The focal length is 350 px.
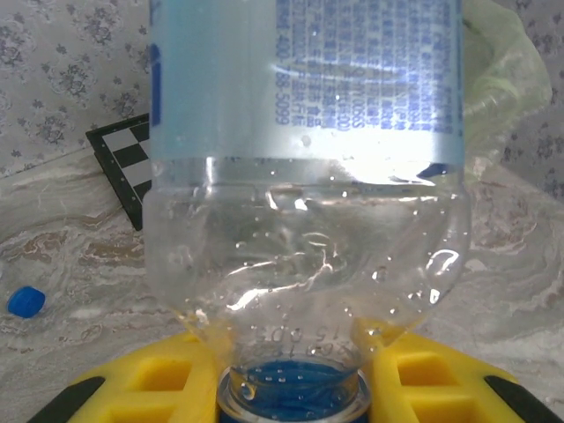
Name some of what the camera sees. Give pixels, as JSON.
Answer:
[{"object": "smooth pale-blue film label", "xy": [352, 62]}]

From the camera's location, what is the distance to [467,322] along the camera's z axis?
428 mm

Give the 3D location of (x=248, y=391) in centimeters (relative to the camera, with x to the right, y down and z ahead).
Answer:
(-0.7, 3.2, 6.1)

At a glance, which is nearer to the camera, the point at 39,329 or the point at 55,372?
the point at 55,372

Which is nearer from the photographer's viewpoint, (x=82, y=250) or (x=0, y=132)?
(x=82, y=250)

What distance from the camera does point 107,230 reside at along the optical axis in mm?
464

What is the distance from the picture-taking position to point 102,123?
57.1 cm

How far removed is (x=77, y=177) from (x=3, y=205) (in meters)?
0.099

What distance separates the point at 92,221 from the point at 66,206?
0.165ft

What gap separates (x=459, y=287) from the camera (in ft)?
1.502

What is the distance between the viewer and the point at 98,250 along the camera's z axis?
444 mm

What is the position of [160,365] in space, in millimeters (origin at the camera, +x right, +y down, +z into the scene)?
(-26, 31, 70)

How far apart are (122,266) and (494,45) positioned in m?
0.451

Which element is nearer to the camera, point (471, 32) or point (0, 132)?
point (471, 32)

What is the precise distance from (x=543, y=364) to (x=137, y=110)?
69.3 cm

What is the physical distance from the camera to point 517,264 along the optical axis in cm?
49.0

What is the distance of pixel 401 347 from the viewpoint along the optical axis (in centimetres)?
7.3

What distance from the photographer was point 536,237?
20.65 inches
